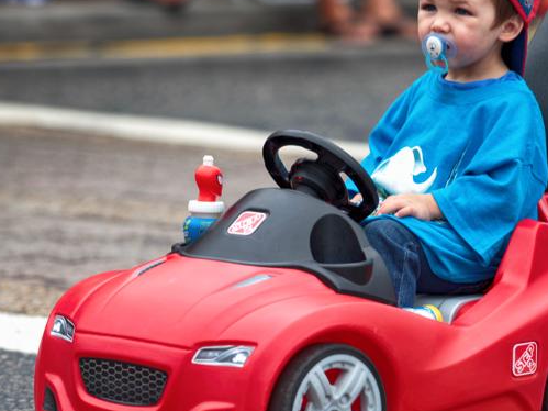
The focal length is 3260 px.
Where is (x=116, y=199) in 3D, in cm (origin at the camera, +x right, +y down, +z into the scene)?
(-70, -3, 1462)

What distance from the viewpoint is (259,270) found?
698cm

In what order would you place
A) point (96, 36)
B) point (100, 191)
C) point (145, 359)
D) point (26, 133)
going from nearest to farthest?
point (145, 359), point (100, 191), point (26, 133), point (96, 36)

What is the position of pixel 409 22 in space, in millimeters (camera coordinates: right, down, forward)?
(1128, -1527, 27207)

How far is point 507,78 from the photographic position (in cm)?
787

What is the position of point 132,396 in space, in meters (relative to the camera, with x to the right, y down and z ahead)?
(-0.30, 0.40, 6.82)

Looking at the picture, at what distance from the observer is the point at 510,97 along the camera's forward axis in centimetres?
770

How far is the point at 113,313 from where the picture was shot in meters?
6.91

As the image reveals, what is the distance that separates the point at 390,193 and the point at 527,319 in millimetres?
748

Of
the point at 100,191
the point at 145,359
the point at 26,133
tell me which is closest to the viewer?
the point at 145,359

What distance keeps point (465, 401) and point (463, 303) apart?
1.26 ft

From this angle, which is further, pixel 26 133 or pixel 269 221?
pixel 26 133

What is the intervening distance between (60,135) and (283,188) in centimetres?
1051

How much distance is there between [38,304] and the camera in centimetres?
1059

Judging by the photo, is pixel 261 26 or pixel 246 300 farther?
pixel 261 26

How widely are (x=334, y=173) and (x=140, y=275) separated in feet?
1.81

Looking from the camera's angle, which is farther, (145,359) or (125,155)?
(125,155)

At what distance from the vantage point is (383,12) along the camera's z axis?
26179 millimetres

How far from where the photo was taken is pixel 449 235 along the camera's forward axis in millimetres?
7561

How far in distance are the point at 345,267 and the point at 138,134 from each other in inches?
440

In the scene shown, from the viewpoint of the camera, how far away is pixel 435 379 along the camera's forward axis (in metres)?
7.06

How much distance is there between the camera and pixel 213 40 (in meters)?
26.3

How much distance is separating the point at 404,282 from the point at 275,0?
20.1m
